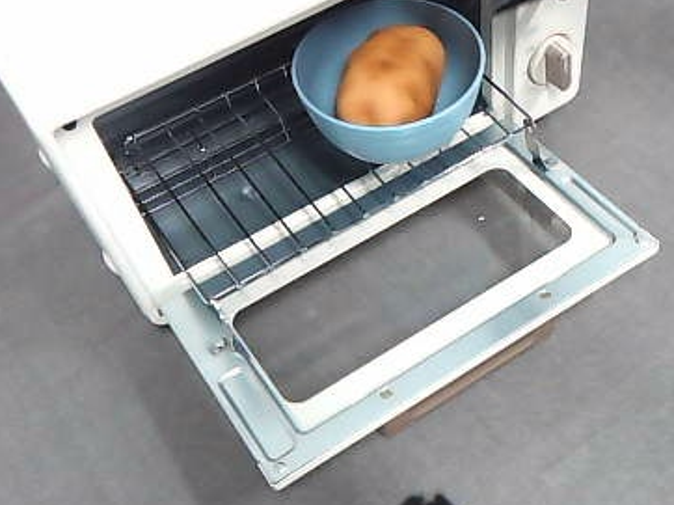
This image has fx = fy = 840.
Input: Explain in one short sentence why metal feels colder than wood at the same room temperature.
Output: Metal conducts heat away from your skin faster than wood does.
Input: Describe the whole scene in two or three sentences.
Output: A white toaster oven stands on a grey surface with its glass-windowed door folded down. A blue bowl holding a brown-orange, potato-like item sits on the wire rack, toward the right side. A control knob is visible on the front panel to the right of the opening.
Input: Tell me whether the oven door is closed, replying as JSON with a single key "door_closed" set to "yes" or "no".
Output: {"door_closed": "no"}
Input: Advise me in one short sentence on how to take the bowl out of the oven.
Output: Grip the bowl by its rim or sides and keep it level as you lift it clear of the rack, so its contents don't roll out.
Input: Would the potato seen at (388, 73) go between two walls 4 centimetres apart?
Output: no
